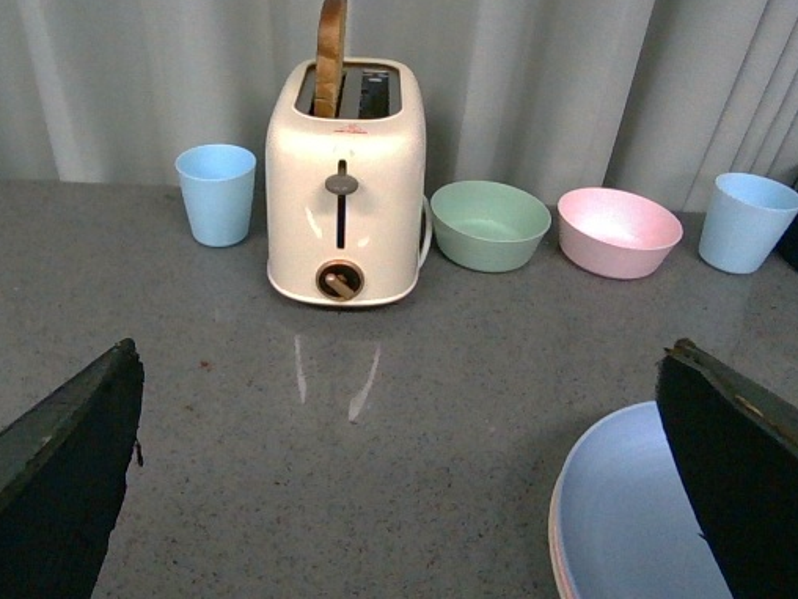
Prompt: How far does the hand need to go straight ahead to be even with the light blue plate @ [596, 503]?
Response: 0.172 meters

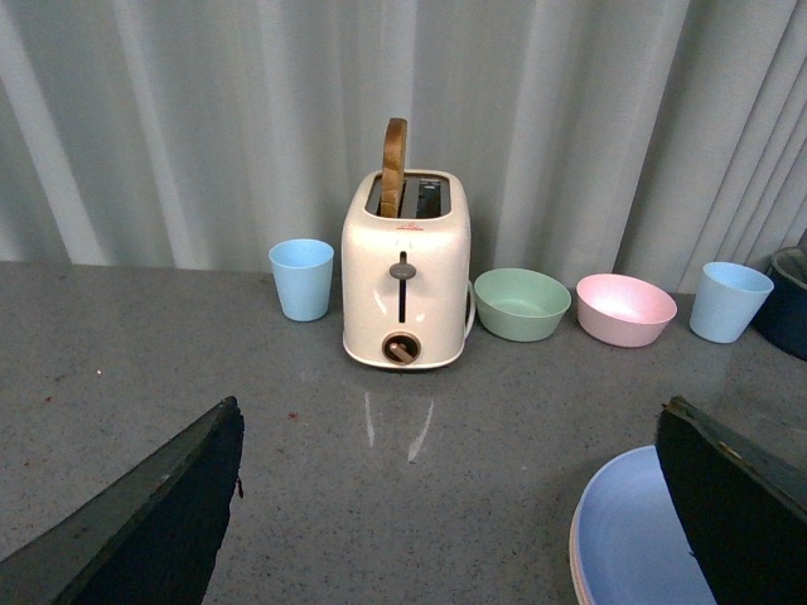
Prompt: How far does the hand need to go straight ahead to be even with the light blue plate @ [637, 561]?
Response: 0.148 meters

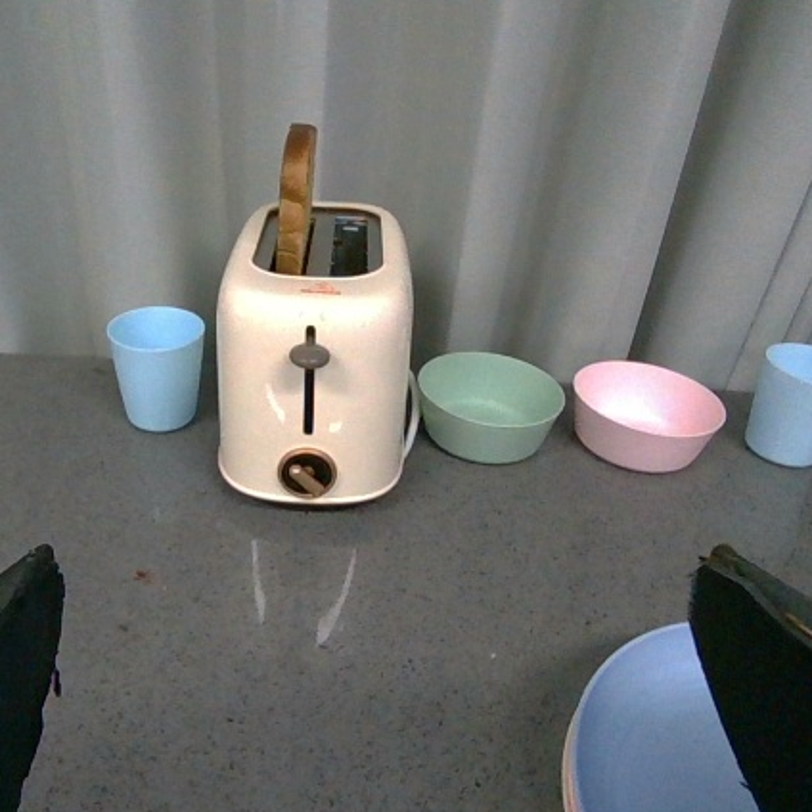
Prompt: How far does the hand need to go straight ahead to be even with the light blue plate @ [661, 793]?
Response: 0.149 meters

